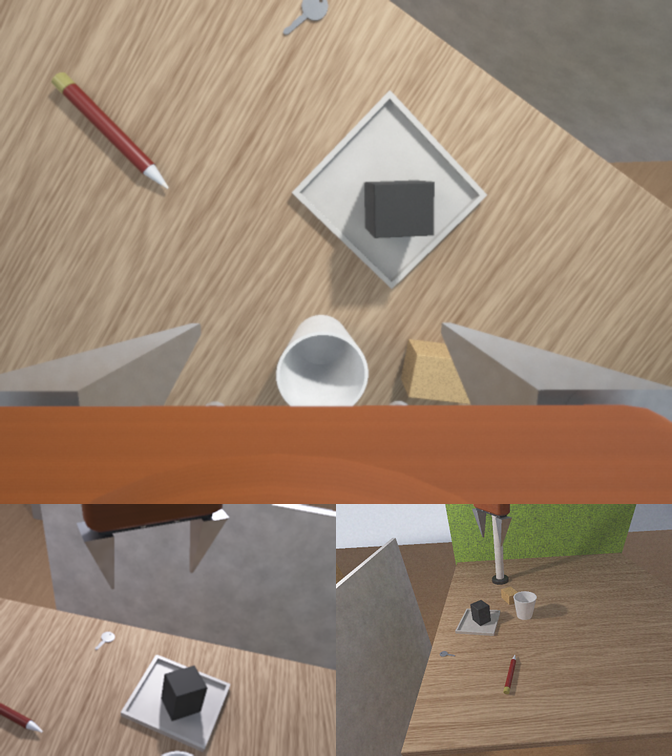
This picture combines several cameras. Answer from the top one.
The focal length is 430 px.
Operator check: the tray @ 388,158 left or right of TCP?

right

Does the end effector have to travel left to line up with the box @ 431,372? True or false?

false

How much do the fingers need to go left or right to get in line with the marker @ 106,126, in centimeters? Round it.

left 23 centimeters

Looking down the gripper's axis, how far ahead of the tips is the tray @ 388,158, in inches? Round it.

13 inches

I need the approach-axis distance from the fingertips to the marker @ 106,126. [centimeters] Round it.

30 centimeters

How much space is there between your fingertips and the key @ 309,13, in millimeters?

390 millimeters

